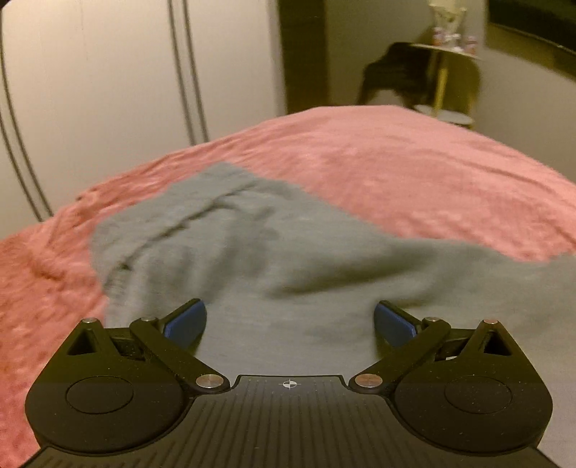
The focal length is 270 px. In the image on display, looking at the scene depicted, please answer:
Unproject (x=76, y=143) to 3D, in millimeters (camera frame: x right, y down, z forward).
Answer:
(-843, -389, 773)

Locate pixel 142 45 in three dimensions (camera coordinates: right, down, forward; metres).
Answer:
(-0.585, -0.782, 0.745)

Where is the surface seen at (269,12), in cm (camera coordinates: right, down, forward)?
(-10.0, -111.2, 96.1)

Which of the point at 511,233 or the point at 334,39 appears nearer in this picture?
the point at 511,233

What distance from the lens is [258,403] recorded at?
54 mm

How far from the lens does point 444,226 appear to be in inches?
8.91

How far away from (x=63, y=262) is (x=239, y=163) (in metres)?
0.260

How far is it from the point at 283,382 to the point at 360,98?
6.230ft

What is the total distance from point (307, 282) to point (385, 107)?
0.513m

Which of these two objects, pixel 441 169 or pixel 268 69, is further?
pixel 268 69

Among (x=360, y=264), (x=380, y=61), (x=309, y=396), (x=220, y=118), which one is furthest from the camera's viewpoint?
(x=380, y=61)

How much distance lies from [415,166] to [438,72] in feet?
4.845

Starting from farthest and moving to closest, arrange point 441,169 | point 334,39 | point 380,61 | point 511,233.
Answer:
1. point 334,39
2. point 380,61
3. point 441,169
4. point 511,233

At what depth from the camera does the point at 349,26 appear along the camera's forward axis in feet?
5.541

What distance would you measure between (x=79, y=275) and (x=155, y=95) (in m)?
0.998

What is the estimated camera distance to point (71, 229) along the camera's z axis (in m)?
0.278

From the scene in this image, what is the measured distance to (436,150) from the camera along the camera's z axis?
1.132 ft

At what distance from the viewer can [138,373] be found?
58mm

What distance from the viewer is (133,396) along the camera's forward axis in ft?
0.162

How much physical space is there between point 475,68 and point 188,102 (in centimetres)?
168.7

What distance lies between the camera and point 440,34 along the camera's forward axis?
940 millimetres

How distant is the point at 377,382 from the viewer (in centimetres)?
6.1

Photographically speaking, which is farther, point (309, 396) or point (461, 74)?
point (461, 74)
